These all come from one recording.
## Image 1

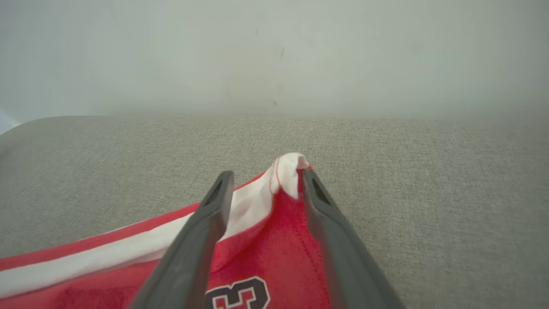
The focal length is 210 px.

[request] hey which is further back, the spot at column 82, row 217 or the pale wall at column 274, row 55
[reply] pale wall at column 274, row 55
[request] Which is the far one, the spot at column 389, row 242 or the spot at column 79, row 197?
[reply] spot at column 79, row 197
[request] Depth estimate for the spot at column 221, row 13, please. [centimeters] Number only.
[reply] 29.0
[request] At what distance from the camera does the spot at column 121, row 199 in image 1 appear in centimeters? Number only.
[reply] 17.6
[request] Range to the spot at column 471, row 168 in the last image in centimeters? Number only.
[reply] 12.6
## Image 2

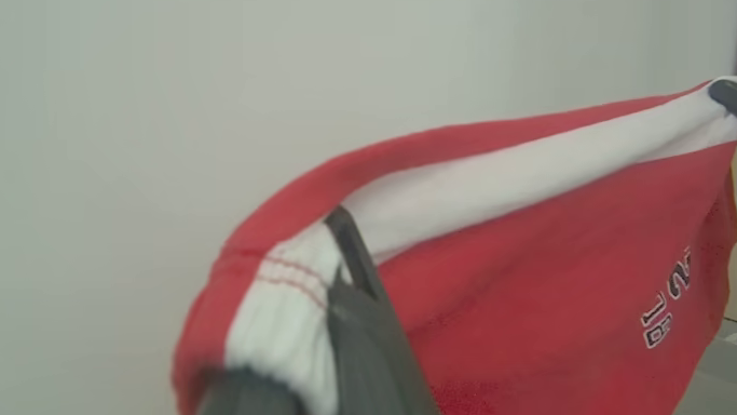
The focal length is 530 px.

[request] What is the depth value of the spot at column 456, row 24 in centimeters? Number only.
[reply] 54.2
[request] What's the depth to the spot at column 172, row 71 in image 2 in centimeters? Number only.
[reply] 34.0
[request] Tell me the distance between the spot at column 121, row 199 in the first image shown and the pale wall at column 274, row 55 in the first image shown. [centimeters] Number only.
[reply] 27.6
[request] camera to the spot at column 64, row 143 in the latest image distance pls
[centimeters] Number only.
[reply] 29.6
